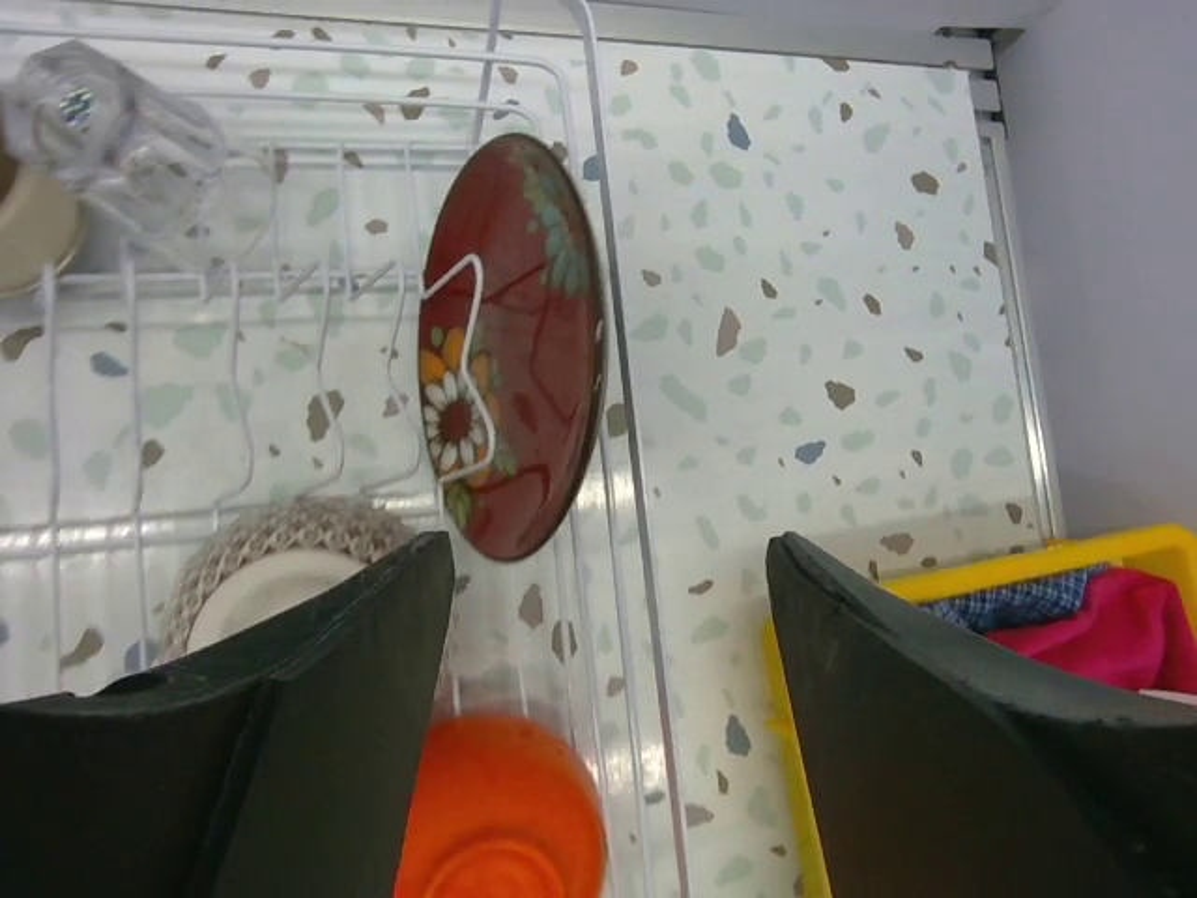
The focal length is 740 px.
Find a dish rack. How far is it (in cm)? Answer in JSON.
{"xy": [180, 403], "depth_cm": 32.6}
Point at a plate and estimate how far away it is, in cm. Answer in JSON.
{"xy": [513, 210], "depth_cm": 25.6}
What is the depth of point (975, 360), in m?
0.440
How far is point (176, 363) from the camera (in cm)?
32.7
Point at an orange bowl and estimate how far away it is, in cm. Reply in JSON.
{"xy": [505, 822], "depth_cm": 26.9}
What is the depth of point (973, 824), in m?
0.065
